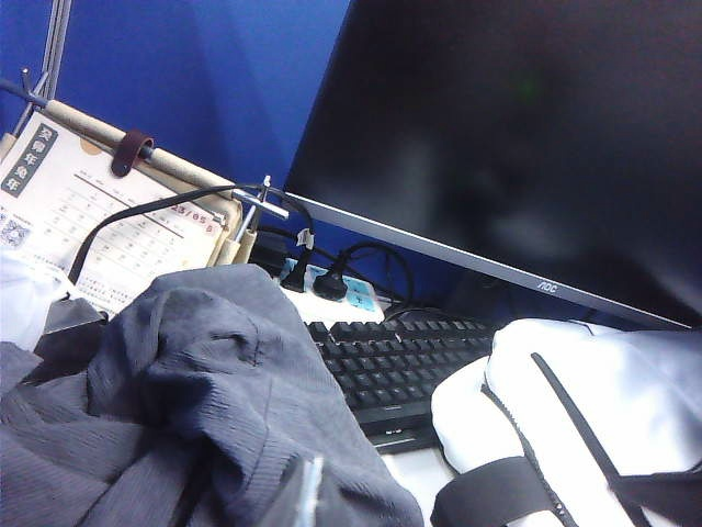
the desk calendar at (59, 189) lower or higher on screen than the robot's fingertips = higher
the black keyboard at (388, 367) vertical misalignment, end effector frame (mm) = down: 235
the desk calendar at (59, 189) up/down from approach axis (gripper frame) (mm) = down: 59
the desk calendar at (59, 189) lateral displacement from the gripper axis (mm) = left: 229
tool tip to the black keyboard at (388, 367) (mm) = 384
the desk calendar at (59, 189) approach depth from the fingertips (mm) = 305
